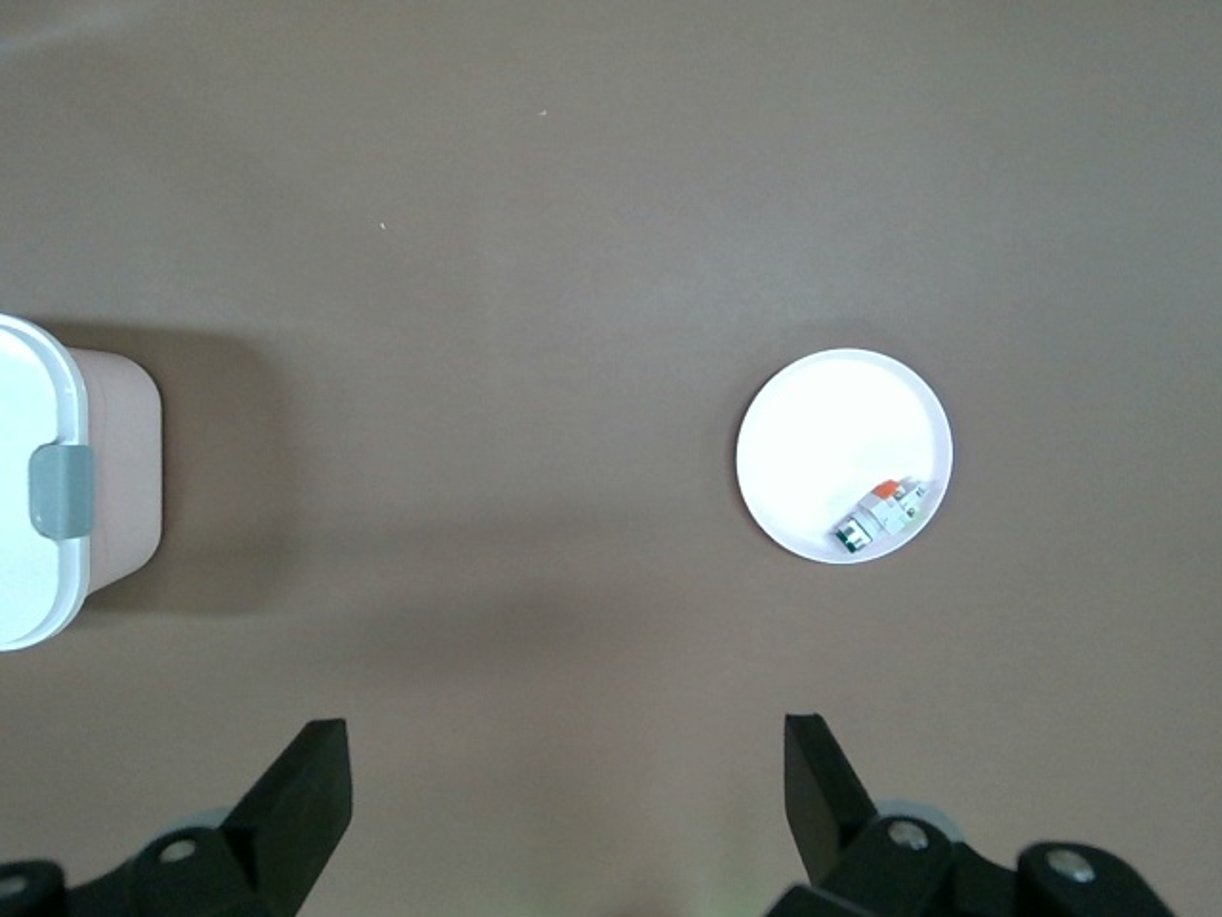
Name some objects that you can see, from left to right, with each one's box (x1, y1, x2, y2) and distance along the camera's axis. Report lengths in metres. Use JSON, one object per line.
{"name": "white plastic container", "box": [0, 315, 162, 651], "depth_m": 0.510}
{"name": "white round plate", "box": [737, 350, 953, 564], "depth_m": 0.642}

